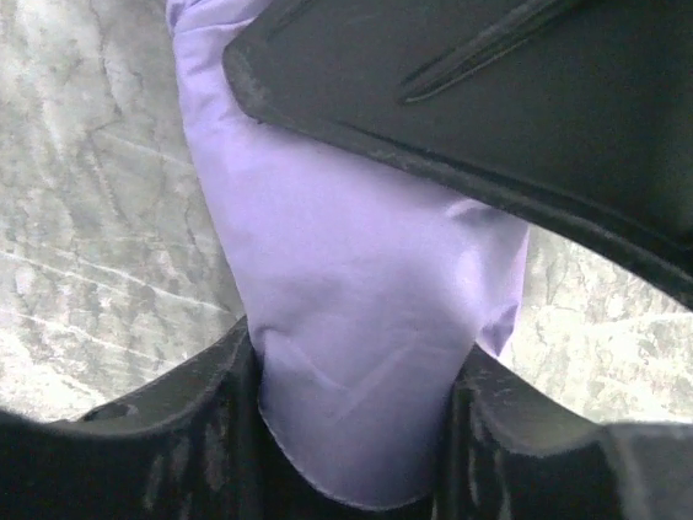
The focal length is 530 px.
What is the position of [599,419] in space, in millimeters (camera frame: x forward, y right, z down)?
(198, 97, 62)

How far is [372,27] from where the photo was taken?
0.262 feet

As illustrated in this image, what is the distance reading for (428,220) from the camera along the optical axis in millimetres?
92

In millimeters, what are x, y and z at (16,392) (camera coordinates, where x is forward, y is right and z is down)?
(145, -87, 35)

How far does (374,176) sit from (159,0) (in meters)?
0.077

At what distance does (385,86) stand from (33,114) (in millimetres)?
93

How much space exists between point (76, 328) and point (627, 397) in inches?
7.52

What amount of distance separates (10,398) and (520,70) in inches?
5.85

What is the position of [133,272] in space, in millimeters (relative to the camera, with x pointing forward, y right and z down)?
(144, -56, 3)

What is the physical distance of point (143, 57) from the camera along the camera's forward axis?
13.1 cm

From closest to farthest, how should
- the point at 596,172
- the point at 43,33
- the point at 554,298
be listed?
the point at 596,172
the point at 43,33
the point at 554,298

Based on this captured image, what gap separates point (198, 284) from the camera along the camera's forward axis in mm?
149

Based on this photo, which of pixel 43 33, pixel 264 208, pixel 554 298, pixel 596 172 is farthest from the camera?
pixel 554 298

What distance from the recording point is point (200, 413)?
0.077 meters

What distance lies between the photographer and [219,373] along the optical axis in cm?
9.5

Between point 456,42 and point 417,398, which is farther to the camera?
point 417,398

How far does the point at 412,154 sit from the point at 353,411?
5.1 centimetres

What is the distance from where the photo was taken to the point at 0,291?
0.452ft

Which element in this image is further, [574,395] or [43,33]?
[574,395]

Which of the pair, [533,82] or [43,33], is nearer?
[533,82]

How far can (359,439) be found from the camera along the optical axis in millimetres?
104

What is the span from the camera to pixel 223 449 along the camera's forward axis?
8.6cm

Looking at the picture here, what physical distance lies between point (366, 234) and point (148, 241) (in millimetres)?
74
